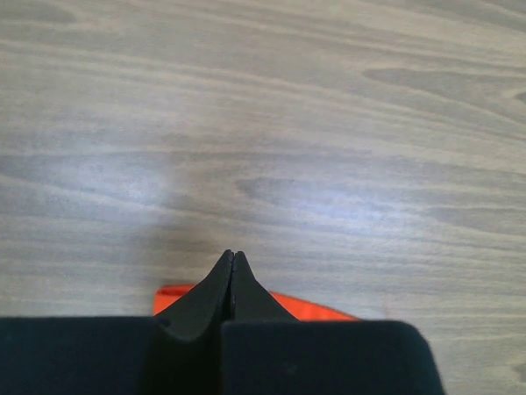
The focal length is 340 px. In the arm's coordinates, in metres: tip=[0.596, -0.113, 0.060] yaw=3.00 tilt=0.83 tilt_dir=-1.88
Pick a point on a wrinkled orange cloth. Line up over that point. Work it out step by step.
Wrinkled orange cloth: pixel (304, 311)
Going straight down, the gripper lands at: (223, 246)
Gap right in the picture ~ 0.045 m
Gap up in the picture ~ -0.038 m
Picture right, in the arm's axes = (cos(yaw), sin(yaw)) = (cos(3.00), sin(3.00)) = (-0.990, 0.141)
Picture up, in the arm's axes = (-sin(yaw), cos(yaw)) = (-0.141, -0.990)
Move = gap right * picture right + gap up * picture up = 0.045 * (-0.990, 0.141) + (-0.038) * (-0.141, -0.990) = (-0.039, 0.044) m
Goal = tip + move = (0.596, -0.113) + (-0.039, 0.044) = (0.557, -0.069) m
Length of the move = sqrt((-0.039)**2 + 0.044**2) = 0.059 m
Lined up to begin with (within 0.02 m)? 0.059 >= 0.02, so no
